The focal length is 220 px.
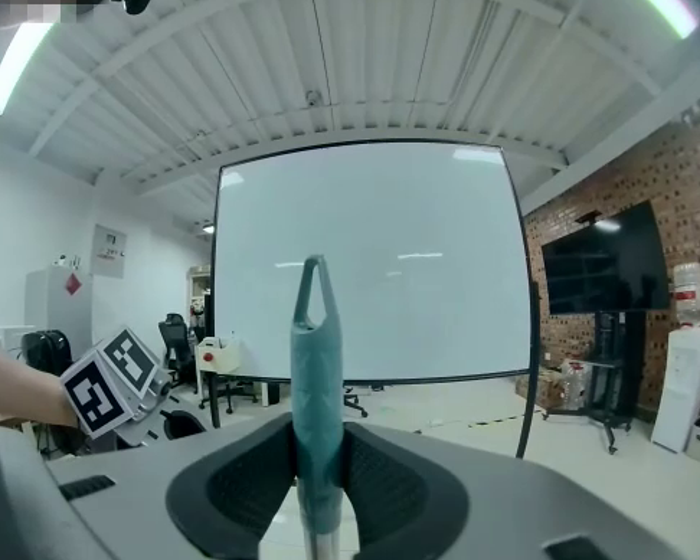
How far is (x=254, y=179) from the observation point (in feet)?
2.498

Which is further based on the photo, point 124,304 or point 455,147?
point 124,304

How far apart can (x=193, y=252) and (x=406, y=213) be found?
3.967 meters

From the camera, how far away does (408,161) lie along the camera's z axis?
753 mm

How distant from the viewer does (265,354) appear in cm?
66.4

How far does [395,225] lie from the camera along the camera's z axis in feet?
2.355

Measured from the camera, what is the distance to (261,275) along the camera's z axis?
2.309 feet

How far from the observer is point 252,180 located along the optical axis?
760mm

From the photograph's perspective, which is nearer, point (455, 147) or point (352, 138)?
point (455, 147)

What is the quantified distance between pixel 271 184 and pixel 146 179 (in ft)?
8.916

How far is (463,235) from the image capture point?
27.93 inches

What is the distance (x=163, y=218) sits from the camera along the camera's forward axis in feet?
8.388

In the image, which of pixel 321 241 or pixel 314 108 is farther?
pixel 314 108

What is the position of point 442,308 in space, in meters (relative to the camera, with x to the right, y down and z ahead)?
(0.298, 0.087, 0.676)

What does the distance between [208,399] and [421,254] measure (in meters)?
2.616

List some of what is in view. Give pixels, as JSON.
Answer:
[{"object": "teal grip", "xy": [316, 364]}]

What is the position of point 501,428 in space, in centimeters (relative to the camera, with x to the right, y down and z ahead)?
(136.3, 121.7, 145.4)

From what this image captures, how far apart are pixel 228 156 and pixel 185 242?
2.000 meters
